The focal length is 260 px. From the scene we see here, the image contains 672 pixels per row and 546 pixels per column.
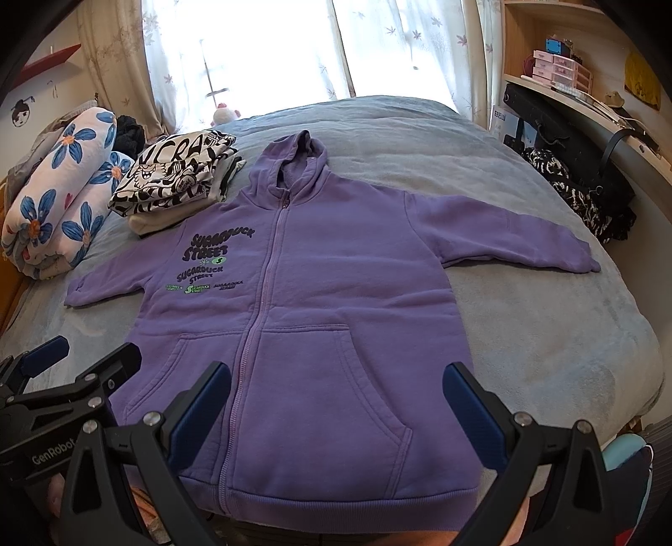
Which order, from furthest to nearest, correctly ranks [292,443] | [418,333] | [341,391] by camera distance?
[418,333] → [341,391] → [292,443]

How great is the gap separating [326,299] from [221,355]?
15.1cm

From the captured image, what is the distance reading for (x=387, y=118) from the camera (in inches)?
31.10

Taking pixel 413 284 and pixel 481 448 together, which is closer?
pixel 481 448

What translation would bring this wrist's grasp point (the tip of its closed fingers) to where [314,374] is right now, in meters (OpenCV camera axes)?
(-0.025, 0.051, 0.126)

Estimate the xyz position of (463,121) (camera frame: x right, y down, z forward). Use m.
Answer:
(0.518, -0.691, 0.792)

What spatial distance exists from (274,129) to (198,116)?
30.93 inches

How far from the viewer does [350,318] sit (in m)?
0.30

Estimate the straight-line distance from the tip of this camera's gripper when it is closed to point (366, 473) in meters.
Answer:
0.13

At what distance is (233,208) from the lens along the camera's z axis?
1.657 feet

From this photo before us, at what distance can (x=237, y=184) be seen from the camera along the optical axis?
0.59 m

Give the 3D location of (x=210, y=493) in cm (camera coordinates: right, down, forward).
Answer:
(-12.2, 19.6, 16.6)

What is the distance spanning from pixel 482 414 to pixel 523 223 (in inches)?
18.99

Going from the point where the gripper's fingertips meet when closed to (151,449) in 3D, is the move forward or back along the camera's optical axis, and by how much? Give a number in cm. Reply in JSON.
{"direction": "back", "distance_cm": 8.0}

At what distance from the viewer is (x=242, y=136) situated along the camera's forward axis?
2.745 ft

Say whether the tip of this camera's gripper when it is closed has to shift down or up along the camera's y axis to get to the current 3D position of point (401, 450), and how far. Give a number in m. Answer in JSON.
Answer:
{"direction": "down", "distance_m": 0.105}

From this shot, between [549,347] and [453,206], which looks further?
[453,206]

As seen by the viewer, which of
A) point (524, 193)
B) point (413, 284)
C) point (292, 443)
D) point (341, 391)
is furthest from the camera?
point (524, 193)

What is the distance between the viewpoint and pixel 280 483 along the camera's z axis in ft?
0.58

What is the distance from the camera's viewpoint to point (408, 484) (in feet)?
0.55

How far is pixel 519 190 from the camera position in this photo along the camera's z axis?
47.3 centimetres

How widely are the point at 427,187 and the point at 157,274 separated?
57.0 cm

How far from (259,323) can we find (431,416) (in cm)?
22.9

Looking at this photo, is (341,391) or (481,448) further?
(341,391)

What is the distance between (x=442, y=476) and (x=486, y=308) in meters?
0.22

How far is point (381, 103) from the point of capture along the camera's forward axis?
0.92 metres

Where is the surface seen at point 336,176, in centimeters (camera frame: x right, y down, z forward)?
(-0.1, -23.7, 50.2)
